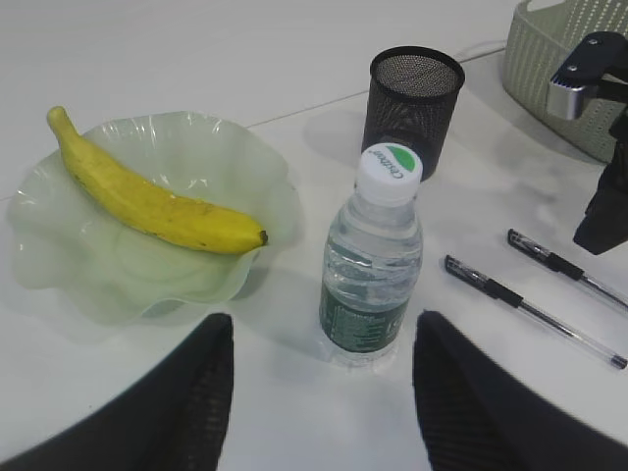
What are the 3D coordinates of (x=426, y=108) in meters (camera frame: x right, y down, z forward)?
(0.095, -0.095, 0.413)

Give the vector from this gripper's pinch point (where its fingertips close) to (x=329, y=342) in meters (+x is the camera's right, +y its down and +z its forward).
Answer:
(0.007, 0.054, 0.218)

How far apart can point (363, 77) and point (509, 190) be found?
23.3cm

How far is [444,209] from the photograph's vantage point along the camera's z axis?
1.511 feet

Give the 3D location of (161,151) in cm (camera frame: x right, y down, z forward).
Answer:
(-14.4, -6.4, 45.2)

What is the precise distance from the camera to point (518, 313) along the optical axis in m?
0.388

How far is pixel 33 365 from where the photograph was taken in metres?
0.346

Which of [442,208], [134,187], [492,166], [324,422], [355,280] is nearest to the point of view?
[355,280]

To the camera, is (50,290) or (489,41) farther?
(489,41)

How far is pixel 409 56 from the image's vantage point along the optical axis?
458mm

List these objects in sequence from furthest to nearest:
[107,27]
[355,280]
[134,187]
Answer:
[107,27]
[134,187]
[355,280]

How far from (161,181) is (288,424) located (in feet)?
0.820

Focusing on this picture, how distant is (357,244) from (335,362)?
0.427 ft

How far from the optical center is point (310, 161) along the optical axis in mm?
499

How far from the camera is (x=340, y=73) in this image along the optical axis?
1.990 ft

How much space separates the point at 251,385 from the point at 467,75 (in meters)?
0.470

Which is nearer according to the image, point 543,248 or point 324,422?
point 324,422

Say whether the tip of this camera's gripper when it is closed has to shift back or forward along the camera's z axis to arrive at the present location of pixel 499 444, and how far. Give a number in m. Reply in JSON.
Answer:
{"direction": "back", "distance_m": 0.052}

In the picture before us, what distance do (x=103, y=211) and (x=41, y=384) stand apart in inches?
5.93

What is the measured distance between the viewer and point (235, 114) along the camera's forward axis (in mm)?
545

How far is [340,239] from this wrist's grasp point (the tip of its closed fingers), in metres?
0.151

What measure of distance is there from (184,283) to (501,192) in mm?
312

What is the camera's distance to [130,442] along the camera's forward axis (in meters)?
0.068

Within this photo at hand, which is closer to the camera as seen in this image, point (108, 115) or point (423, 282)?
point (423, 282)

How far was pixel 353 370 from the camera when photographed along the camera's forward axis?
13.83 inches

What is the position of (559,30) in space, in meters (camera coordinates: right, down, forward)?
(0.300, -0.233, 0.599)

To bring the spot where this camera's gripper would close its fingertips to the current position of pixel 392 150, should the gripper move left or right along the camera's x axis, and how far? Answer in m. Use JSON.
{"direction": "right", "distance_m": 0.036}
